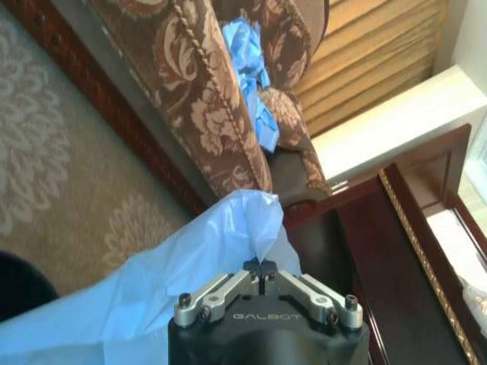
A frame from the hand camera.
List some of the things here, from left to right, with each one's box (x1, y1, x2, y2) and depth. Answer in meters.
- brown floral sofa: [87, 0, 329, 204], 0.612 m
- dark wooden cabinet: [285, 165, 487, 365], 0.594 m
- beige curtain: [294, 0, 447, 135], 2.837 m

